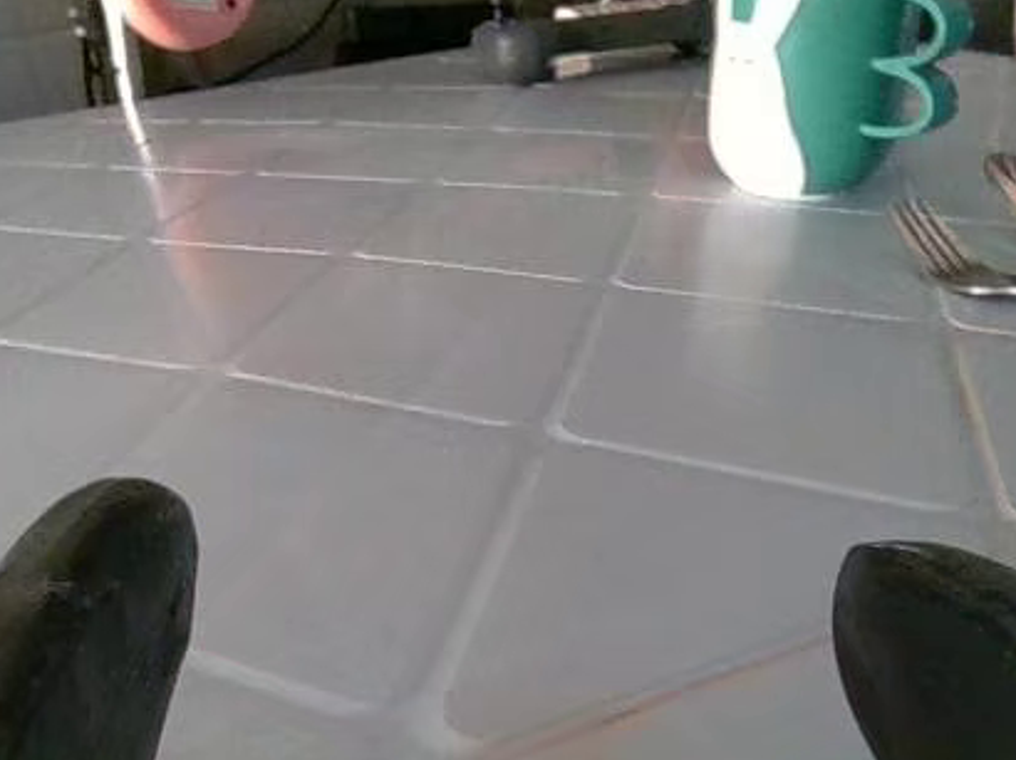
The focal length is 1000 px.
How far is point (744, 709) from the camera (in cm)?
17.5
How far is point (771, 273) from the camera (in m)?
0.350
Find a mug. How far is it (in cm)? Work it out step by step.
Position in the image: (821, 53)
Edges: (713, 62), (936, 68)
Size in pixels = sqrt((936 - 713)^2 + (68 - 62)^2) = 223 px
Actual size: about 8.6 cm
Depth = focal length * actual size / size in pixels = 1000 * 8.6 / 223 = 38.6 cm
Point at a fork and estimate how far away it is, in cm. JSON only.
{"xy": [952, 268], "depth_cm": 34.1}
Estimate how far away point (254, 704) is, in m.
0.184
